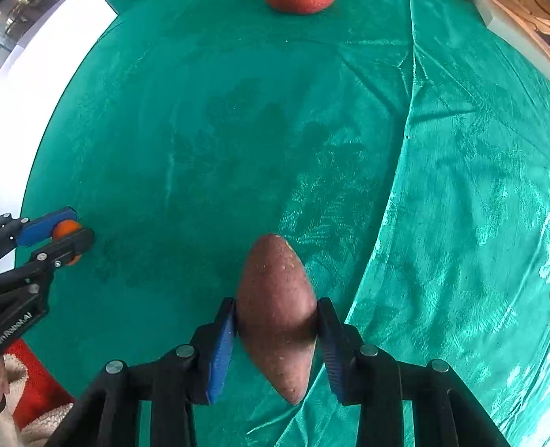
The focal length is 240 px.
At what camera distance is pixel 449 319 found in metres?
0.117

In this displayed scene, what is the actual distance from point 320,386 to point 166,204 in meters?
0.151

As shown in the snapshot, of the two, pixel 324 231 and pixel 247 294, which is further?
pixel 324 231

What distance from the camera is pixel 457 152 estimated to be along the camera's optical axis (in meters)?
0.128

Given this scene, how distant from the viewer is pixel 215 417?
126 millimetres

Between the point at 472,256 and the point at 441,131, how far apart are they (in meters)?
0.087

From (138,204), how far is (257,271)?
0.343 feet

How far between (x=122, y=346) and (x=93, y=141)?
0.581 feet

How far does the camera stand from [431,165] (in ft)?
0.426

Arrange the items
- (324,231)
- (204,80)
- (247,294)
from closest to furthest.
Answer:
1. (247,294)
2. (324,231)
3. (204,80)

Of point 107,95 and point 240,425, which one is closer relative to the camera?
point 240,425

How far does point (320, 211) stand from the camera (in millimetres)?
135

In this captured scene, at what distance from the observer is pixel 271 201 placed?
139 mm

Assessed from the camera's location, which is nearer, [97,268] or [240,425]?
[240,425]

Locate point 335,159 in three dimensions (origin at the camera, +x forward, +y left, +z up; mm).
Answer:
(138, -36, 38)

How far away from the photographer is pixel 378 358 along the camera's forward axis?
0.068 metres

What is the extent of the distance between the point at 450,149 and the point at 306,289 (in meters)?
0.134

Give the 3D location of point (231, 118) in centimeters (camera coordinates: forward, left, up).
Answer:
(15.0, 2.8, 6.9)

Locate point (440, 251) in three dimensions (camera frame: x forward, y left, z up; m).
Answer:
(0.123, -0.101, -0.015)

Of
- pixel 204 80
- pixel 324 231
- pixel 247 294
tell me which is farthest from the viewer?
pixel 204 80

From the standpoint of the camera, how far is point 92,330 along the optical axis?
0.146 meters

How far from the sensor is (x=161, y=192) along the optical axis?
150mm

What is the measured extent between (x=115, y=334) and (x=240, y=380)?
10.3 centimetres
